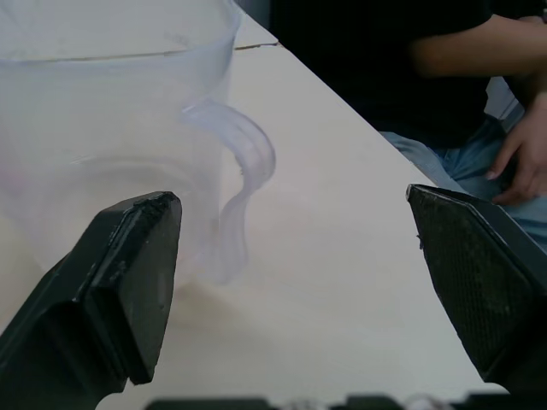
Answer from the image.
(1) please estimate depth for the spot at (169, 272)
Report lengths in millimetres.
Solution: I'd say 83 millimetres.
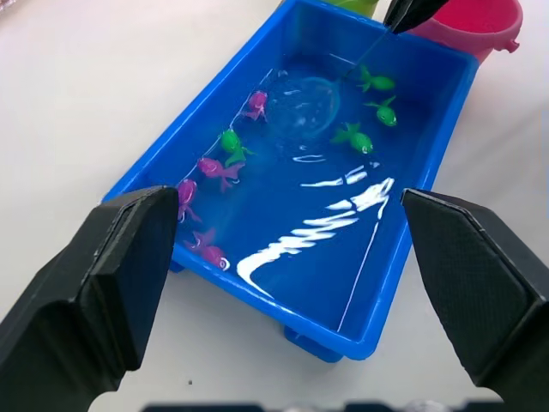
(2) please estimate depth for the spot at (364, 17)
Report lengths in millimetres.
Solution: I'd say 294 millimetres.
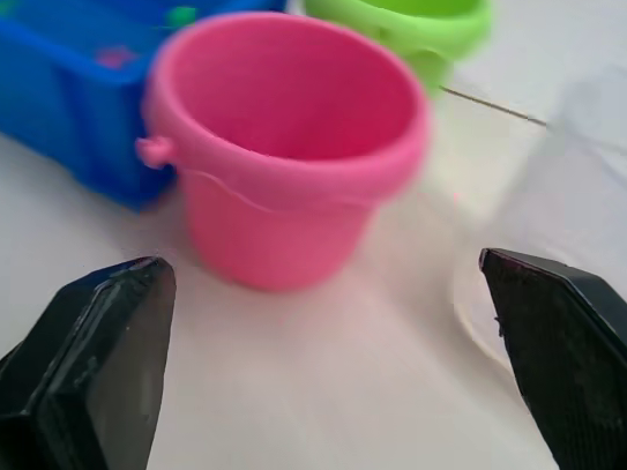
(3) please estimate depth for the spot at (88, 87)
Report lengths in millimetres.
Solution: I'd say 175 millimetres.
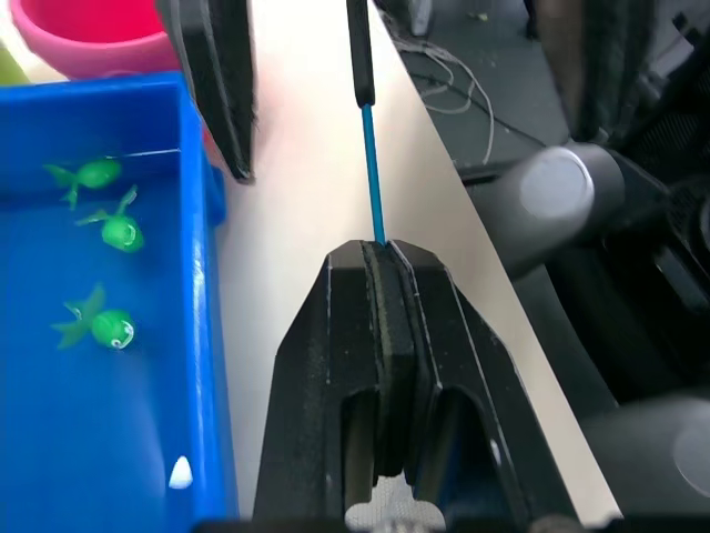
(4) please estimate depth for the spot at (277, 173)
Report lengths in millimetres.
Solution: I'd say 273 millimetres.
